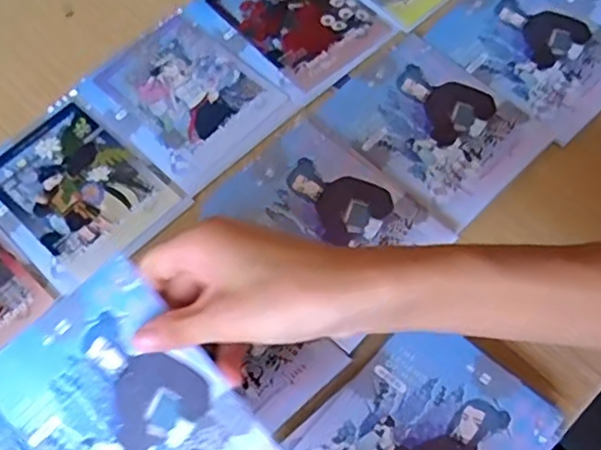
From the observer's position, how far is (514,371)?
387mm

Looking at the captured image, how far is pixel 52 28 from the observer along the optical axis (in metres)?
0.559

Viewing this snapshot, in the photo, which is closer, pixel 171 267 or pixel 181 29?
pixel 171 267

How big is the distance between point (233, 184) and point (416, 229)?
0.434 ft

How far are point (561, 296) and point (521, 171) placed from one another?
16.6cm

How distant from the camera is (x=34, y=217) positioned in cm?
47.5

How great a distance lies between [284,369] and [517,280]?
16.5 centimetres

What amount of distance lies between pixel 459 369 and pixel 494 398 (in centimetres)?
2.6

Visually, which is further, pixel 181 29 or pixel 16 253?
pixel 181 29

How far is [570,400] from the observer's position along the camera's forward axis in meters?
0.379

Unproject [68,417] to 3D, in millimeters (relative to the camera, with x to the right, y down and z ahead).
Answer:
(-123, 103, 350)

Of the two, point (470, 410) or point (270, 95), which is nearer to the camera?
point (470, 410)

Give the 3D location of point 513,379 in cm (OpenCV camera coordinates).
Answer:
(12.7, 9.2, 37.5)

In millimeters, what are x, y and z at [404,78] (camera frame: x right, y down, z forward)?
(78, -108, 494)

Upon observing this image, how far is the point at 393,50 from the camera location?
50.8cm

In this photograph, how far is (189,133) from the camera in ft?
1.619

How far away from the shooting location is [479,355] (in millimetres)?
381

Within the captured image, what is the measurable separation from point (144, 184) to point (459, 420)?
272mm

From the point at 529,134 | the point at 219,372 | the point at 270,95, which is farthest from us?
the point at 270,95

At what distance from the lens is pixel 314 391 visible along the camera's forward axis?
39.8 centimetres

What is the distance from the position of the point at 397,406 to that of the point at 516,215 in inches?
6.43

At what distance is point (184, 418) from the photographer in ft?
1.118

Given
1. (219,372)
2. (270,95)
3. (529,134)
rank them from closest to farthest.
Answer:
(219,372) → (529,134) → (270,95)
